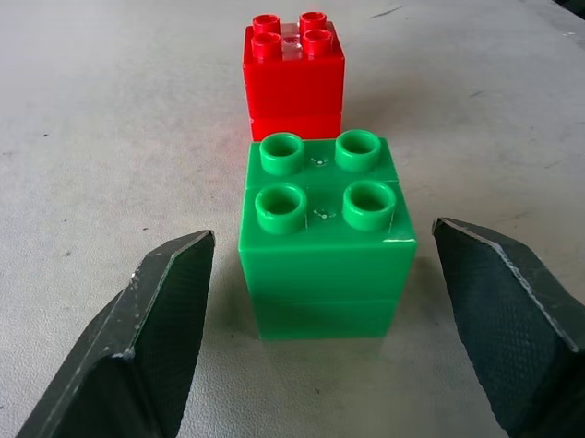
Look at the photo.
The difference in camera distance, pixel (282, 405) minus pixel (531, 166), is -4.7 centimeters.
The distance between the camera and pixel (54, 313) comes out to 9.4 centimeters.
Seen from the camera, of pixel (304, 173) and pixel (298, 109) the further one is pixel (298, 109).
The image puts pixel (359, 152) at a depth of 8.9 centimeters.
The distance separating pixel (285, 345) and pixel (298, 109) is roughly 7.4 centimeters.
